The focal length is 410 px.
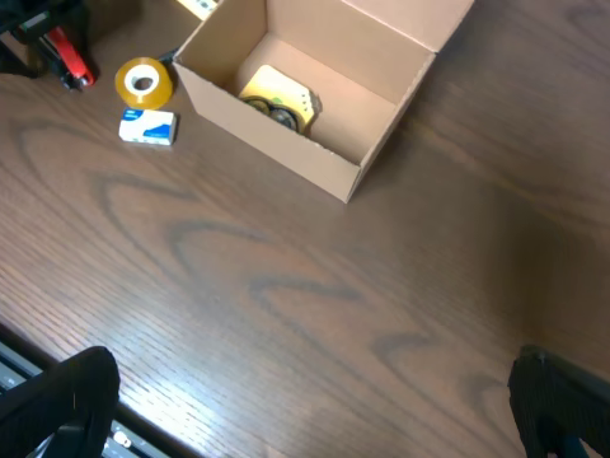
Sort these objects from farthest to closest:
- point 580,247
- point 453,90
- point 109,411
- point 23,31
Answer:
point 453,90 > point 580,247 > point 23,31 > point 109,411

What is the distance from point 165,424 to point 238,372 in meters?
0.079

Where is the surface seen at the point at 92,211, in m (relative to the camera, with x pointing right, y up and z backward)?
(-0.217, 0.018, -0.420)

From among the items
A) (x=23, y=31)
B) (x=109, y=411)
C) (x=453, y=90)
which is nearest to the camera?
(x=109, y=411)

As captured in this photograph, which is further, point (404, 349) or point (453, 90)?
point (453, 90)

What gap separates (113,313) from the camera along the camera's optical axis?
398 millimetres

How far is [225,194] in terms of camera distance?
430 mm

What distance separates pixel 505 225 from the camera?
0.434 m

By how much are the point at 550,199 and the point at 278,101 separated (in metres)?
0.313

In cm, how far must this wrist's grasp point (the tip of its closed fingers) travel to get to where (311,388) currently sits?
31.6

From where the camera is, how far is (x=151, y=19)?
1.560 ft

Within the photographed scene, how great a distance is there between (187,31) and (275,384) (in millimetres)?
399

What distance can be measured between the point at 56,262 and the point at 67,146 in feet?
0.405

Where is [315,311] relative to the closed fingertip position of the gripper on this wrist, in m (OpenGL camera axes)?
(0.010, -0.046, -0.311)

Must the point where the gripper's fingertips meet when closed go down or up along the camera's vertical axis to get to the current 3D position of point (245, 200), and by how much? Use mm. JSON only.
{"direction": "up", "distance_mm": 64}

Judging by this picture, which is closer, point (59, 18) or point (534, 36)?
point (59, 18)

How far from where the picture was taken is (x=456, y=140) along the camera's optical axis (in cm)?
45.5

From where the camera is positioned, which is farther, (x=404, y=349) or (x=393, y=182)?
(x=393, y=182)

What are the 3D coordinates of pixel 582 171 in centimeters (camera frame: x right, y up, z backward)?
(30.9, 6.4, -45.3)

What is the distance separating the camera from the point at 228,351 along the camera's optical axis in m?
0.394

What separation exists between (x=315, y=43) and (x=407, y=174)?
6.89 inches

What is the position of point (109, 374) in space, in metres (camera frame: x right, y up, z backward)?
(-0.046, -0.034, -0.097)

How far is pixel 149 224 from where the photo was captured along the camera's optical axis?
0.419m

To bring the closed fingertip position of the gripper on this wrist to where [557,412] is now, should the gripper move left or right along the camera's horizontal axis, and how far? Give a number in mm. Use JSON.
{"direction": "right", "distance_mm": 45}

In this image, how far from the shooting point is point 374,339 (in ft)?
1.319

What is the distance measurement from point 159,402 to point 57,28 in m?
0.388

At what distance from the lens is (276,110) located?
432 millimetres
